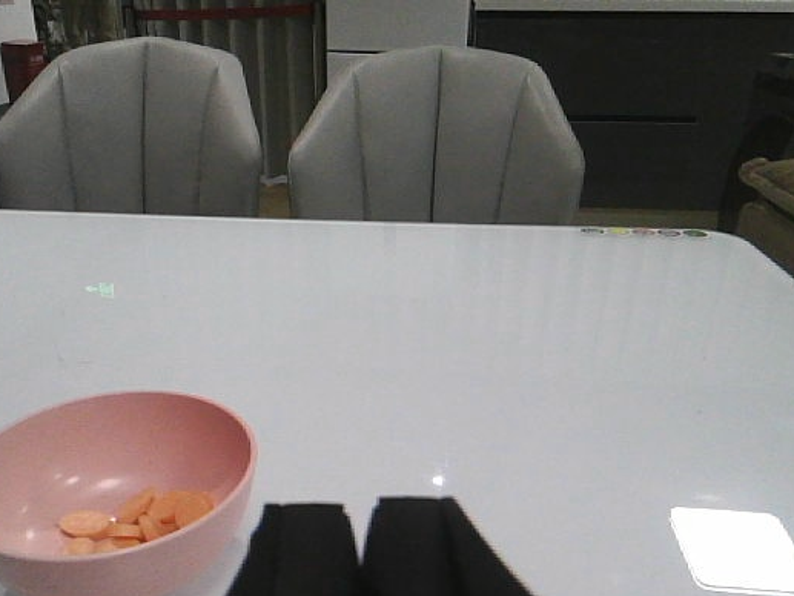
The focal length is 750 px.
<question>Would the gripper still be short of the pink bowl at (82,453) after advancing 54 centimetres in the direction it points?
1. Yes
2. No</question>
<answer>2.</answer>
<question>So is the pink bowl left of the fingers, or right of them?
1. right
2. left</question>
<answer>2.</answer>
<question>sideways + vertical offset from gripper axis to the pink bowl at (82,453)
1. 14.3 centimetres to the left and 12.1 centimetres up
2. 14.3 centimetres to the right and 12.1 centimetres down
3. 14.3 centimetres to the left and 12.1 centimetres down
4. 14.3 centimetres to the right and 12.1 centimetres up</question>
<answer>3.</answer>
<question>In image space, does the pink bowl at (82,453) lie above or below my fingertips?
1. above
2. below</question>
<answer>1.</answer>
